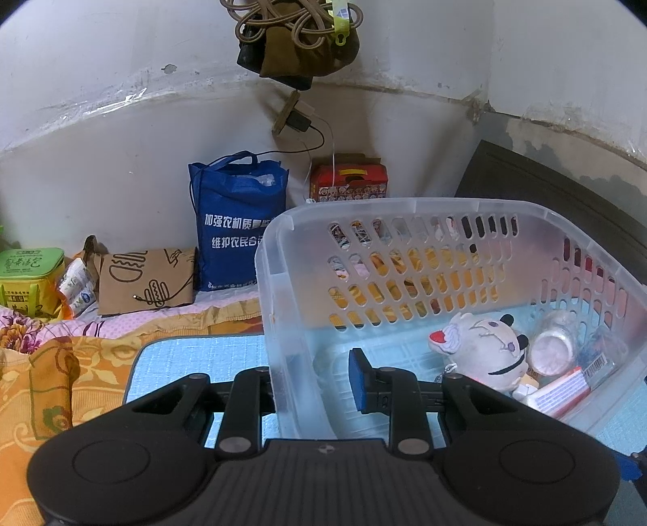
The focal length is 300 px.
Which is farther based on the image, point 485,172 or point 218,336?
point 485,172

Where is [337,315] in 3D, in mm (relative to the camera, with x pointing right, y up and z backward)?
(13, -22, -236)

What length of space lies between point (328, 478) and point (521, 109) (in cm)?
131.2

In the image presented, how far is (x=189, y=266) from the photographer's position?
80.4cm

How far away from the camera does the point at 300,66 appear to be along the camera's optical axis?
50.9 cm

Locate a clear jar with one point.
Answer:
(554,344)

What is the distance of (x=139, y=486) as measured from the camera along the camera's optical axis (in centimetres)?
4.2

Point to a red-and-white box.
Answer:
[562,389]

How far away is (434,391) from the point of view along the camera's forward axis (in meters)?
0.09

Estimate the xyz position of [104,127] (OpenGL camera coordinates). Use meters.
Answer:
(-0.564, 0.418, -0.550)

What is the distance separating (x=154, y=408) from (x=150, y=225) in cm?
85.6

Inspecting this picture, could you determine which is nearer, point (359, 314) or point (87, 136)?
point (359, 314)

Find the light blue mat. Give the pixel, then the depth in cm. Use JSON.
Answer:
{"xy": [194, 356], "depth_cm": 24.8}

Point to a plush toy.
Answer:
(485,348)

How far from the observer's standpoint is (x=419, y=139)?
3.165 feet

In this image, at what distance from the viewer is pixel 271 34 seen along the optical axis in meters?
0.44

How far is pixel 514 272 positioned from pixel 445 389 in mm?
234

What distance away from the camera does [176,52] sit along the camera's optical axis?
1.720 ft

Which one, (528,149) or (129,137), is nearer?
(129,137)

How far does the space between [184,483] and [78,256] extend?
3.083 ft

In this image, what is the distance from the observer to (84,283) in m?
0.67
